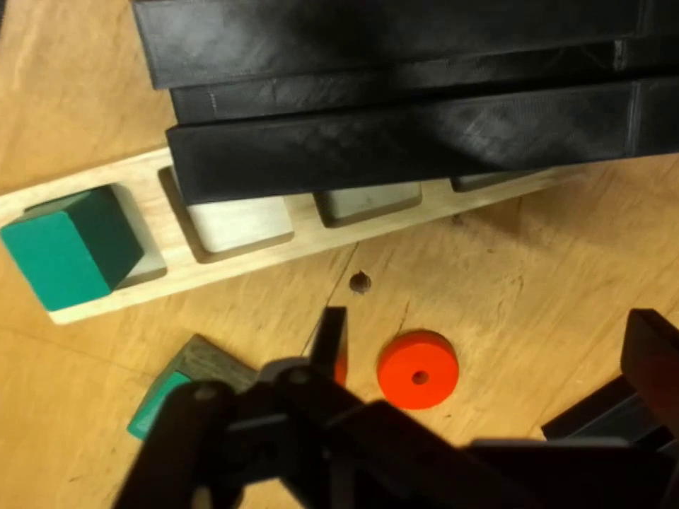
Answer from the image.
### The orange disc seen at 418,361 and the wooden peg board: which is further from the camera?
the orange disc

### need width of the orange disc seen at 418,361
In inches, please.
1.4 in

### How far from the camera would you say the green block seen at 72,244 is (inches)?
6.7 in

